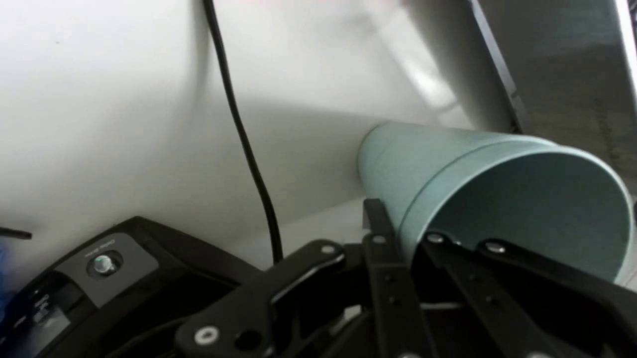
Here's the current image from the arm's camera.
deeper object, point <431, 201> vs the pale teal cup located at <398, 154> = pale teal cup located at <398, 154>
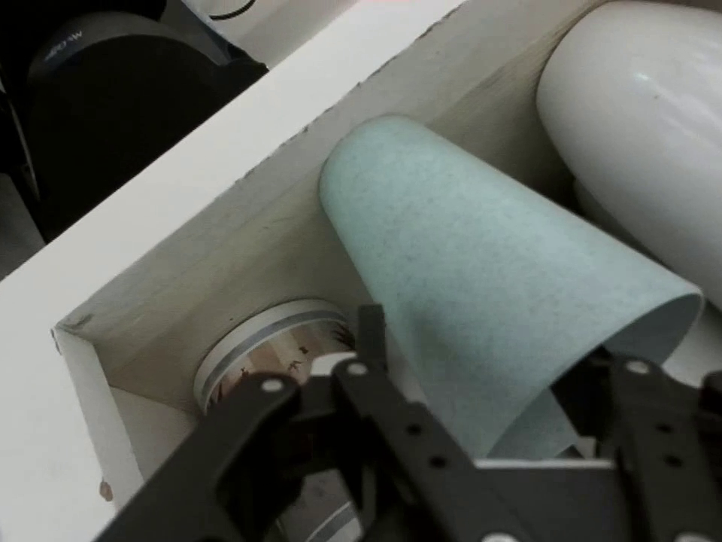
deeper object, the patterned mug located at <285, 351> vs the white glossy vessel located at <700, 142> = patterned mug
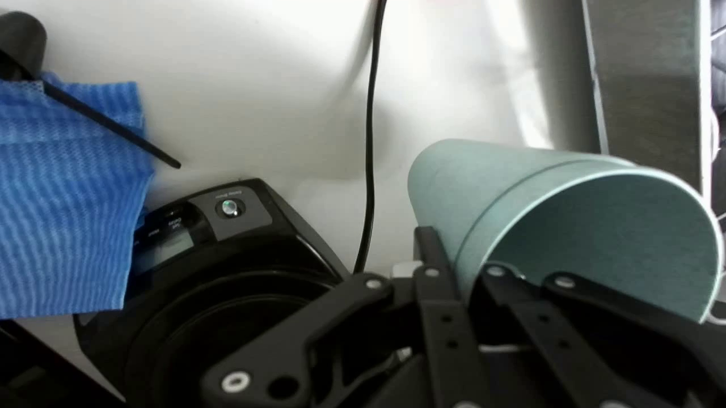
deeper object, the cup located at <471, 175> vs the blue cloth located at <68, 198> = blue cloth
